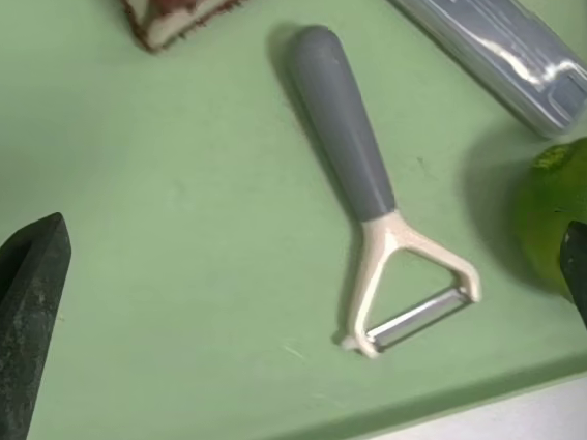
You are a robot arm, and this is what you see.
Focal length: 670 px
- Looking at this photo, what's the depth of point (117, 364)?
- 27.2 centimeters
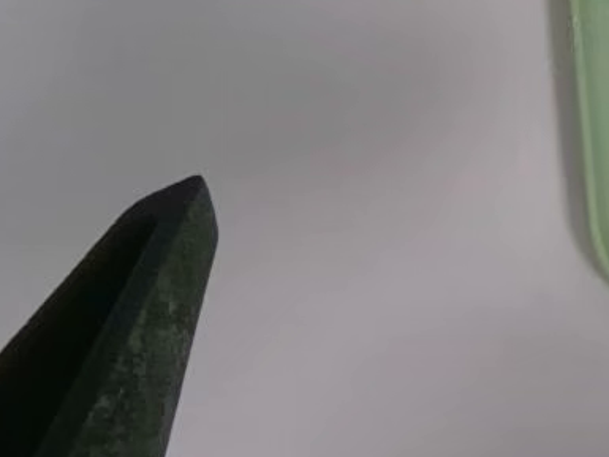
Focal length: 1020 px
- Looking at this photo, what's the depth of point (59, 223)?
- 34.6 centimeters
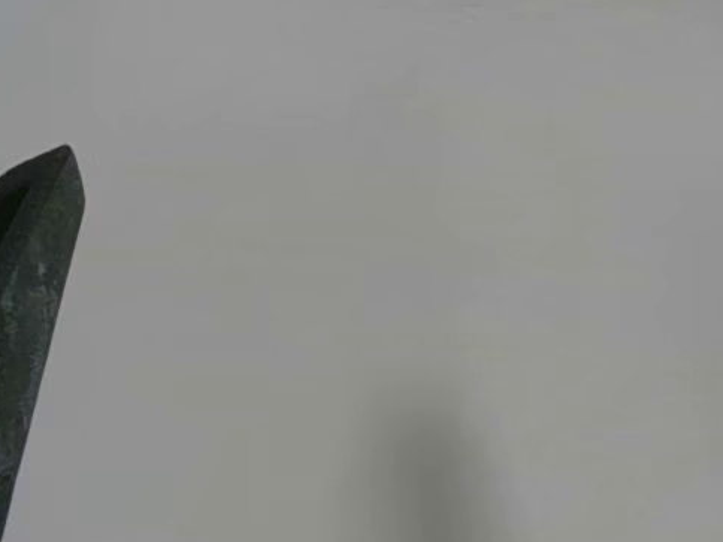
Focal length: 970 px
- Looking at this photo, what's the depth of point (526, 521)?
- 18.8 centimeters
